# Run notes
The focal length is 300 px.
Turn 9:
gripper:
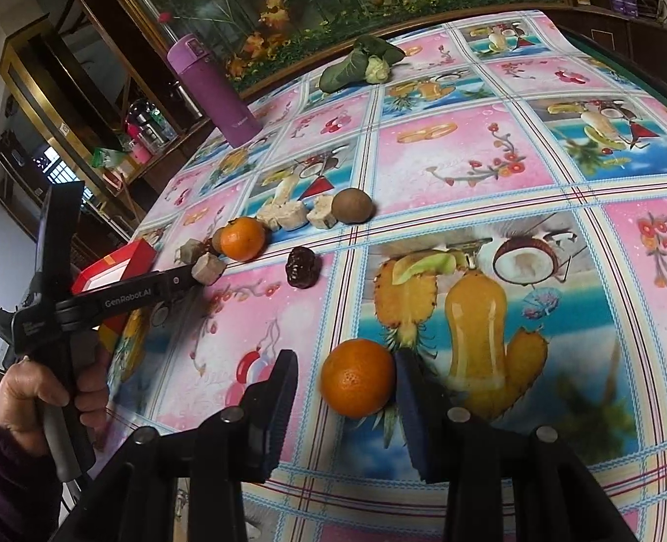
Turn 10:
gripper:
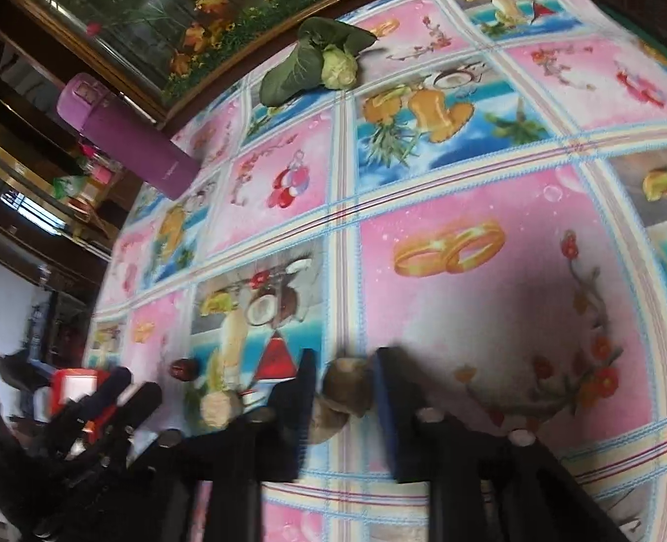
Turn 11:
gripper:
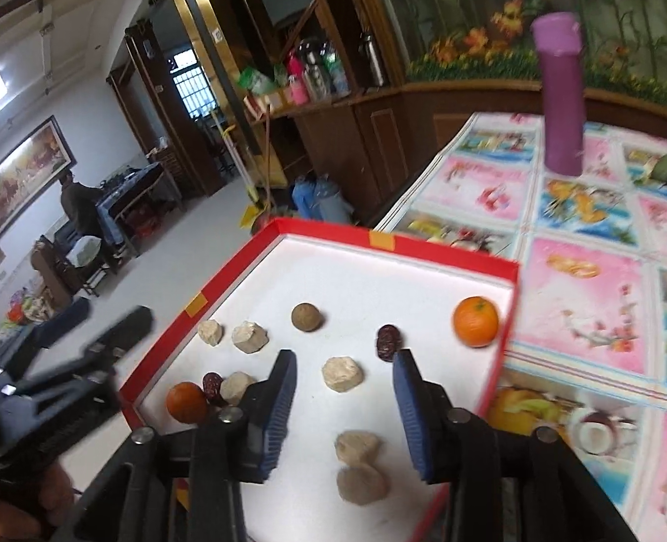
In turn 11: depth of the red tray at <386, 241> Its depth is about 10 in.
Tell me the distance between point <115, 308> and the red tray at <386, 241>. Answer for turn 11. Roughly 110 in.
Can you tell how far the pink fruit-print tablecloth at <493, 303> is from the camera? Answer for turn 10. 4 in.
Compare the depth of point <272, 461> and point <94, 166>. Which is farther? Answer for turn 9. I'd go with point <94, 166>.
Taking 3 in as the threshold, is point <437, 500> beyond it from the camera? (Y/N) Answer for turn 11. Y
